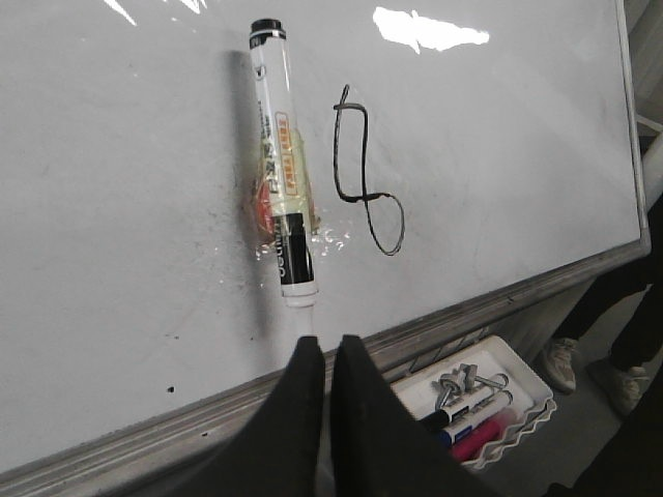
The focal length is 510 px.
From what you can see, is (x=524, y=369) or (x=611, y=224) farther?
(x=524, y=369)

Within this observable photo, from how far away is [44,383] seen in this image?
0.16m

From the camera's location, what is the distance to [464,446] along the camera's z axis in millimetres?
450

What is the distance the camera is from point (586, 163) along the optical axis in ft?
1.60

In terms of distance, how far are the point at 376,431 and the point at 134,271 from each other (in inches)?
5.27

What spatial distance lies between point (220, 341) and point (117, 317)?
0.141 ft

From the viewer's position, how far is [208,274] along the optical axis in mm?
204

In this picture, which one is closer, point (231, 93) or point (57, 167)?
point (57, 167)

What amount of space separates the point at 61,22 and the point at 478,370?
502 mm

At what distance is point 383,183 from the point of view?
0.921 ft

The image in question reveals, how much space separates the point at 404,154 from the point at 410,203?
28 millimetres

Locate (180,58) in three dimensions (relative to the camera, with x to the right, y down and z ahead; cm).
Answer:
(-5.9, -6.6, 19.9)

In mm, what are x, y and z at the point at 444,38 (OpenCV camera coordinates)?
(72, -120, 326)

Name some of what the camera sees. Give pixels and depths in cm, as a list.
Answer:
- white tray (523,378): 57.0 cm

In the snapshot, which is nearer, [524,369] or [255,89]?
[255,89]

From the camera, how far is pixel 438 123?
0.32 metres

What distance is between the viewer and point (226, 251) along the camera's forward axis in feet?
0.69

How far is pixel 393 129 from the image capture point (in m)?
0.29
